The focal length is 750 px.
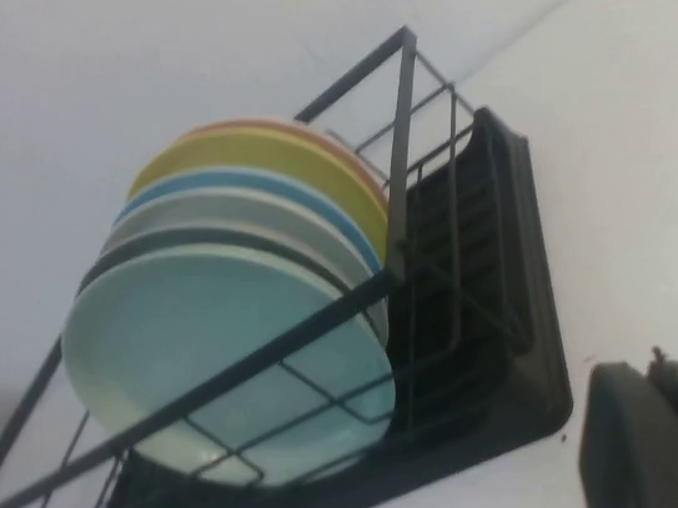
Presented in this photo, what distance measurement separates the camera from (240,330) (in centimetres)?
41.5

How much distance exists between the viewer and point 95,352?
0.432 meters

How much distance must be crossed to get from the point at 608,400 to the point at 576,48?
600 mm

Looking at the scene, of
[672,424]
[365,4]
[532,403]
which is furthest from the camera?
[365,4]

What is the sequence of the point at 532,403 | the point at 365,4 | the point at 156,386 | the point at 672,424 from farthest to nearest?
the point at 365,4 → the point at 156,386 → the point at 532,403 → the point at 672,424

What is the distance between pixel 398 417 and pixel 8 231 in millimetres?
608

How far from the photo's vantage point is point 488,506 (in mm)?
376

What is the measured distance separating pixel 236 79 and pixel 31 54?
0.194m

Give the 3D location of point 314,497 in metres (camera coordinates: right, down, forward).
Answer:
(-0.015, 0.144, 0.444)

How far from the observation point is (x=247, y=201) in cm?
41.3

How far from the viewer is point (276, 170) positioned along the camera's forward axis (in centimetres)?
44.5

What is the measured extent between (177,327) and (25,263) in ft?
1.761

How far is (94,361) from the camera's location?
0.436 meters

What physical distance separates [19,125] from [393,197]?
21.35 inches

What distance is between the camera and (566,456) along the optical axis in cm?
36.2

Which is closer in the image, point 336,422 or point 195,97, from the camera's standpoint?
point 336,422

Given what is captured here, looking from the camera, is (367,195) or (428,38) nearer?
(367,195)

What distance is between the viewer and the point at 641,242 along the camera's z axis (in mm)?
424

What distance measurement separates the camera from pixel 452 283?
1.210ft

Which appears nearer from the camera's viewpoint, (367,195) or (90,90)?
(367,195)

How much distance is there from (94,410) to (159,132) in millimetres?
395

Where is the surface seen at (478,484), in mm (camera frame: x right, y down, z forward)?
(73, 121, 391)

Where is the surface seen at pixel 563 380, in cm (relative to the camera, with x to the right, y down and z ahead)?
(11.6, 6.5, 38.9)
